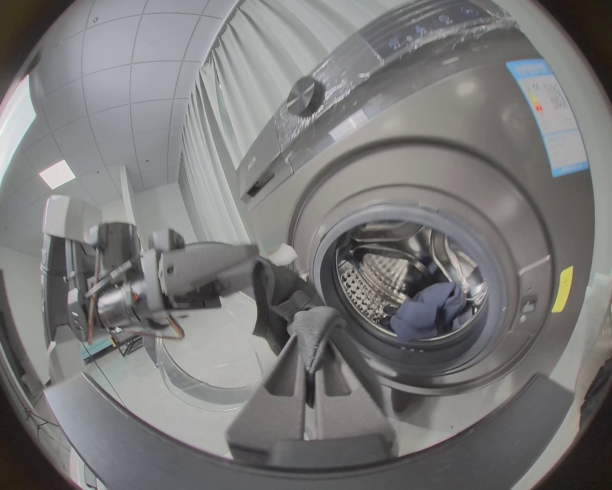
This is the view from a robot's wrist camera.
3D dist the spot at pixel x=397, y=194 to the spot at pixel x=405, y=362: 0.319 m
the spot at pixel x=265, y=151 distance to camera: 0.279 m
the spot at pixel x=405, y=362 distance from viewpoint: 0.258 m
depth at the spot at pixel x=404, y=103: 0.119 m
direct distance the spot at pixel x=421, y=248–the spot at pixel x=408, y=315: 0.198 m
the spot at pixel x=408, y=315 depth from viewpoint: 0.336 m
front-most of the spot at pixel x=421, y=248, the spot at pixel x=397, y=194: the spot at pixel x=397, y=194
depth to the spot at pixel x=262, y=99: 0.869 m
